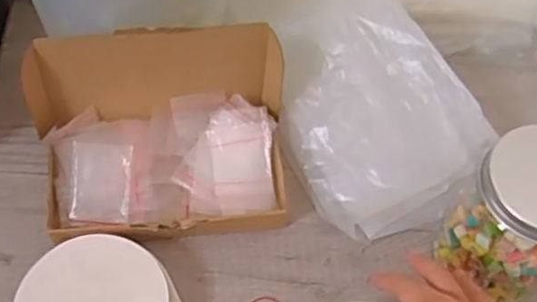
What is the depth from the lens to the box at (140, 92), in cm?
54.4
